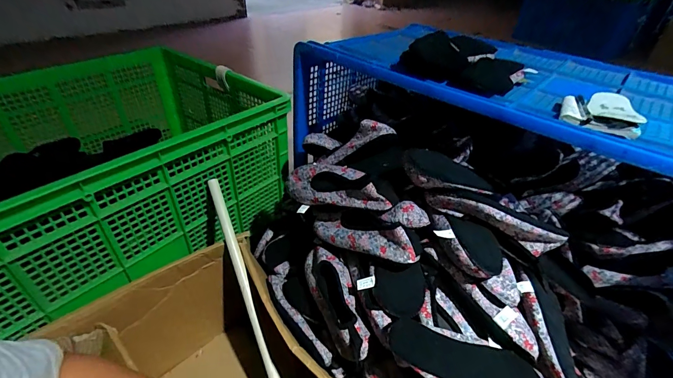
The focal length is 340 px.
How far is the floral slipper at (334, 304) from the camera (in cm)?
65.0
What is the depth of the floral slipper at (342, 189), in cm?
69.6
